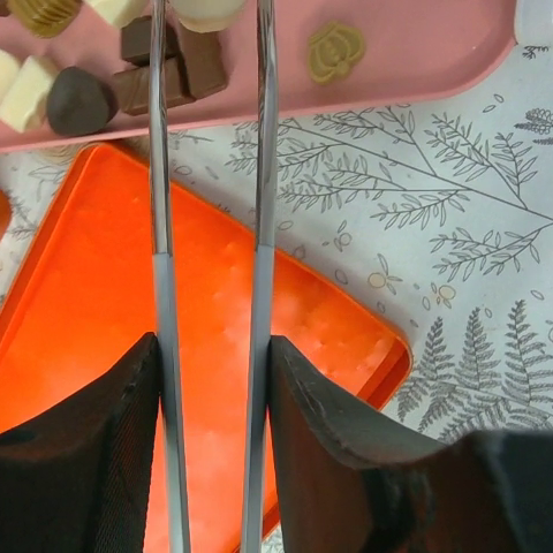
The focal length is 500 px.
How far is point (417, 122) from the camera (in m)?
0.227
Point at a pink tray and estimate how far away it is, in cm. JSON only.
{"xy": [439, 40], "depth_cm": 21.3}
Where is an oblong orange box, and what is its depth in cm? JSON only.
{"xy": [76, 313], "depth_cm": 29.6}
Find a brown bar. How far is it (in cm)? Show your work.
Location: (205, 72)
Endpoints: (184, 62), (220, 55)
Span in the image = √((220 - 184)² + (62 - 55)²) = 37 px
Actual span ≈ 1.6 cm
Distance = focal length · actual span / span in the image = 500 · 1.6 / 37 = 21.6 cm
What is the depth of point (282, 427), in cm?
9.1
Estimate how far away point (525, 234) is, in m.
0.230
